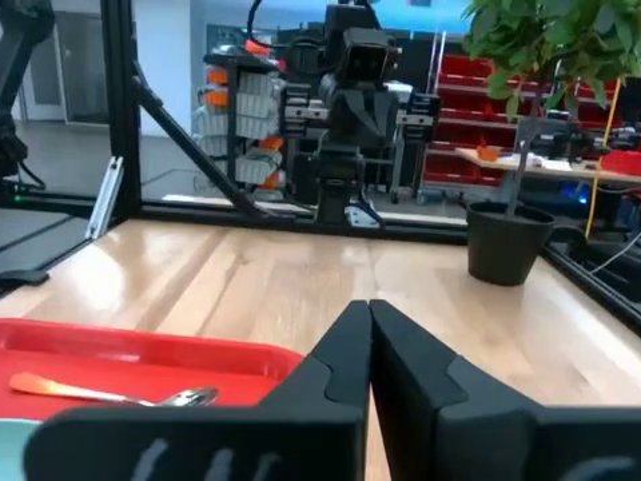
For this image, determine the depth of pixel (112, 48). (in centimetres)
66.7
How far into the scene is pixel (175, 76), counting from the camera in centimetres?
463.7
Find the depth of pixel (464, 302). (in centimetres)
53.0
Has pixel (211, 38) got more than 1100 centimetres of space between it and the camera?
No.
What's the depth to pixel (231, 211) in centimetres?
77.3
What is the distance between the camera and pixel (508, 75) in centimetres?
50.7
Roughly how far is pixel (175, 76) from pixel (231, 211) in the actual scene in centimetres?
444.1
Not the pixel distance, the real one: how far is pixel (112, 48) from pixel (211, 38) in centimetres?
438.7
